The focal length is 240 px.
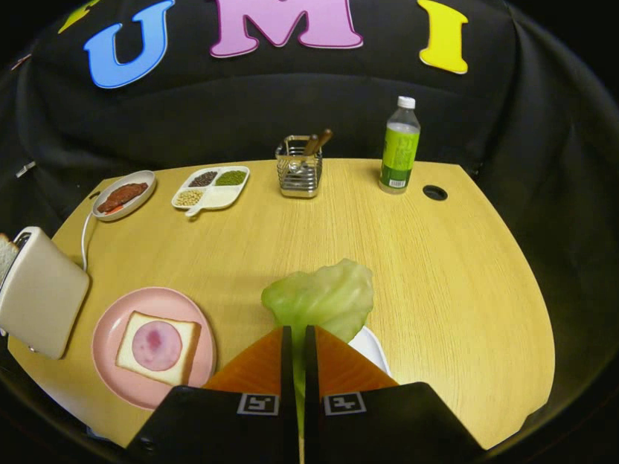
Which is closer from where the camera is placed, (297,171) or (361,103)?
(297,171)

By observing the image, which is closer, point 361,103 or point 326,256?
point 326,256

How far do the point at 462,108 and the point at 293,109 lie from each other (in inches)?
20.03

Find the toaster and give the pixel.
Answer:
(39, 293)

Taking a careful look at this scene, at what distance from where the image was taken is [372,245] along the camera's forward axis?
0.371 meters

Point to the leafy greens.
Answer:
(322,298)

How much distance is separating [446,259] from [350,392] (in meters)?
0.326

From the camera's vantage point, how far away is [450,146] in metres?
0.648

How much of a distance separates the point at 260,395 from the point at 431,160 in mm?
821

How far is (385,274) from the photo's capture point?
0.328 meters

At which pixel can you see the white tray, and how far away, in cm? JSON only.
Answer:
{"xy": [373, 347], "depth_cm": 23.9}

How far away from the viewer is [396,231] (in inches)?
15.32

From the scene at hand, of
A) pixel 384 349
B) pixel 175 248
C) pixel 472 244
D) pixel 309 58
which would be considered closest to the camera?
pixel 384 349

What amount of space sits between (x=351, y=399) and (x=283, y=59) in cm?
66.4

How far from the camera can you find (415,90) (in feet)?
1.658

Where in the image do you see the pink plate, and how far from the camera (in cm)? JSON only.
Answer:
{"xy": [113, 342], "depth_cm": 22.4}

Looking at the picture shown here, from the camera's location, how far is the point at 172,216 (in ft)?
1.521

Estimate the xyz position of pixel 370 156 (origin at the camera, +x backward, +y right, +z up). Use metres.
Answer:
(-0.665, 0.180, 0.252)

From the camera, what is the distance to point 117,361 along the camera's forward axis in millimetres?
202

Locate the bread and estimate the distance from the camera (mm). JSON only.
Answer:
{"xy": [157, 347], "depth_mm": 221}

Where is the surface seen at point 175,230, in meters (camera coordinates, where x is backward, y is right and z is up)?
(-0.429, -0.264, 0.005)

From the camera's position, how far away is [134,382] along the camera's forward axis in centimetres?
18.8
